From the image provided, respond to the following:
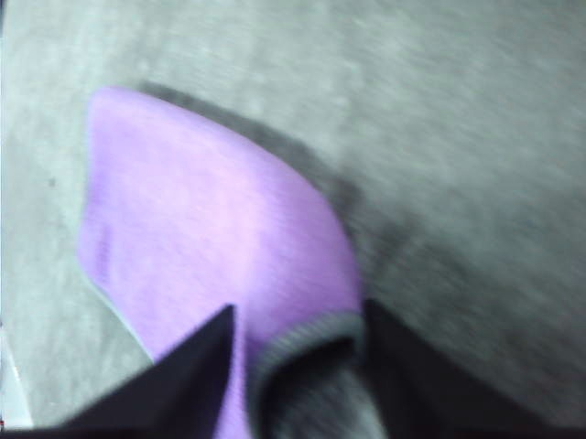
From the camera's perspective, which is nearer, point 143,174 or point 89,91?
point 143,174

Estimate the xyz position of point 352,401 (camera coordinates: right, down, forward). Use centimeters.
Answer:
(1.5, 5.3, 11.9)

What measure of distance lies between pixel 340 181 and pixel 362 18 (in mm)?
54

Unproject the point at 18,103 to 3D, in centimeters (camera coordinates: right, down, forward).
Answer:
(-31.7, -12.9, 46.6)

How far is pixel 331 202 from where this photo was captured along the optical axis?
0.138 meters

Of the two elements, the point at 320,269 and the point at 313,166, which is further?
the point at 313,166

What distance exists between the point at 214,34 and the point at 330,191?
110 millimetres

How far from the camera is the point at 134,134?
221 mm

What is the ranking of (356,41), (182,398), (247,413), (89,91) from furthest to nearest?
1. (89,91)
2. (356,41)
3. (247,413)
4. (182,398)

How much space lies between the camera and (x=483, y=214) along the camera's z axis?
10.4 cm

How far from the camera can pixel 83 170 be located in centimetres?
30.3

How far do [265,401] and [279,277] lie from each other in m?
0.031

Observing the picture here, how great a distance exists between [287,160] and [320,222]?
0.126ft

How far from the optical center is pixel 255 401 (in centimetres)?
10.1

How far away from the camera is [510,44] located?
0.339 feet

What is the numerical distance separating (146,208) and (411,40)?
6.06 inches

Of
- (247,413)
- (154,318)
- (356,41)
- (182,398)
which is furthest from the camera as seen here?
(154,318)

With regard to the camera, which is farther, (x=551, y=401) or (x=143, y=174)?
(x=143, y=174)

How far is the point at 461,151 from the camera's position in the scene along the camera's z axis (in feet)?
0.359

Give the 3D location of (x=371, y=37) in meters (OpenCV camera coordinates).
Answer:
(0.023, -0.058, 0.133)

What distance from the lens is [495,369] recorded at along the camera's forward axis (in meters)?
0.099

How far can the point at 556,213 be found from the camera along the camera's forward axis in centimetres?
9.3
